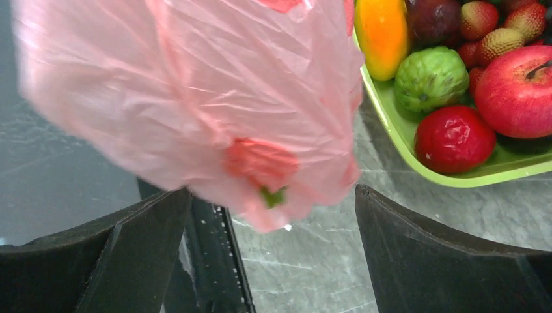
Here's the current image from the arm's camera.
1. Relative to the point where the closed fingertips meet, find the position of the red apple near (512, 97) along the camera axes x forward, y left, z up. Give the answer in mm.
(85, -200, 67)
